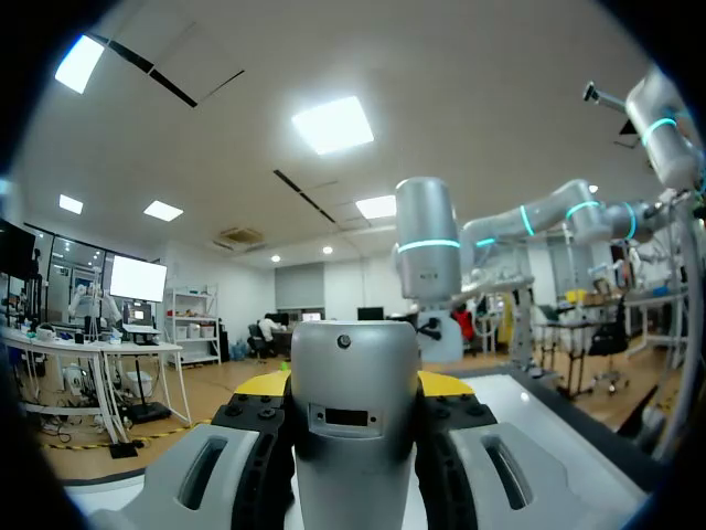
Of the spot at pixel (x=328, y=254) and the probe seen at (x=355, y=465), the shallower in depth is the probe seen at (x=355, y=465).
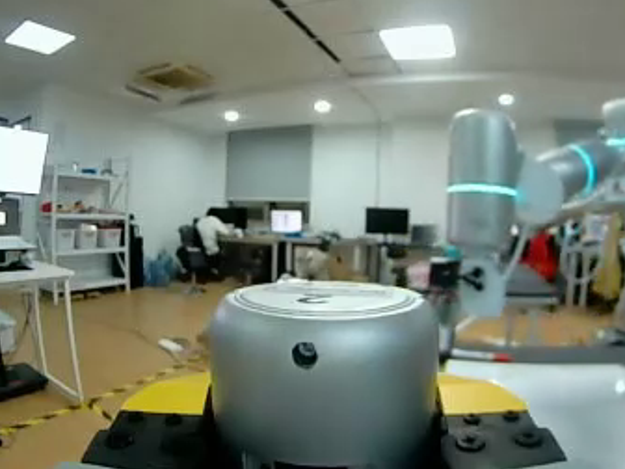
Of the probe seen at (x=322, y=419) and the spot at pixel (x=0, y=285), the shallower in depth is the probe seen at (x=322, y=419).
